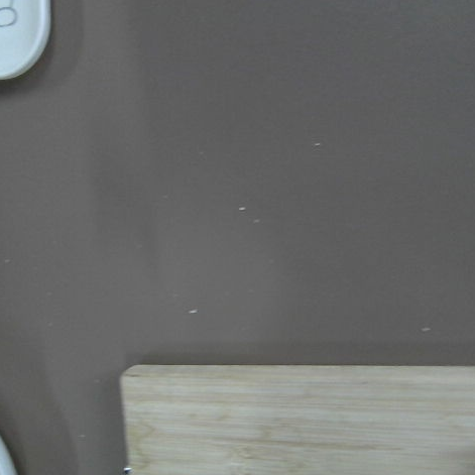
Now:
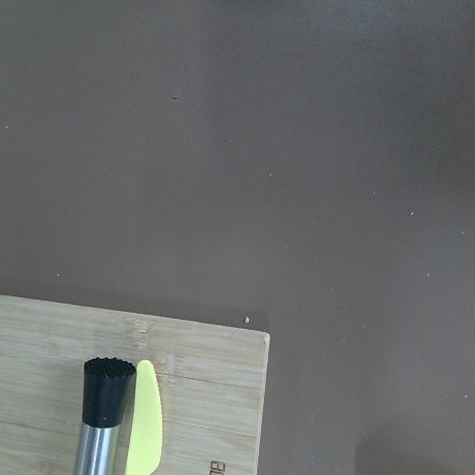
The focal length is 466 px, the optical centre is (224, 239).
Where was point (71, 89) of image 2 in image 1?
[407, 78]
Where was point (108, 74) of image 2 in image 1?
[464, 47]
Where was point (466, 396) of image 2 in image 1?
out of view
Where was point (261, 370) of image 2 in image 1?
out of view
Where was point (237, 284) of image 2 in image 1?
out of view
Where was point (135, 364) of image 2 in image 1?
out of view
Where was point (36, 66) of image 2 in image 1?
[349, 56]
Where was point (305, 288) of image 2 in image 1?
out of view
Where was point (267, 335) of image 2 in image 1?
out of view
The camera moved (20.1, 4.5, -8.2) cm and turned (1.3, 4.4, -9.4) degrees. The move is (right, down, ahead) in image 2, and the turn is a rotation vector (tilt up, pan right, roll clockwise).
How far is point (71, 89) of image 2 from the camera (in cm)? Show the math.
Same point in image 1: (407, 78)
Lens distortion: small
Corrected for the turn = (407, 78) rotated by (-1.3, -4.4, 9.4) degrees = (388, 122)
Parallax in x = 388 − 71 = 317 px
Pixels from centre = 388 − 224 = 164 px
Depth = (focal length × move right − pixels from centre × move ahead) / parallax = (466 × 20.1 − 164 × (-8.2)) / 317 = (9366.6 − (-1344.8)) / 317 = 10711.4 / 317 = 33.8 cm
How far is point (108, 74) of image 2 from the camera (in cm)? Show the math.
Same point in image 1: (464, 47)
Lens distortion: small
Corrected for the turn = (464, 47) rotated by (-1.3, -4.4, 9.4) degrees = (444, 103)
Parallax in x = 444 − 108 = 336 px
Pixels from centre = 444 − 224 = 220 px
Depth = (focal length × move right − pixels from centre × move ahead) / parallax = (466 × 20.1 − 220 × (-8.2)) / 336 = (9366.6 − (-1804)) / 336 = 11170.6 / 336 = 33.2 cm
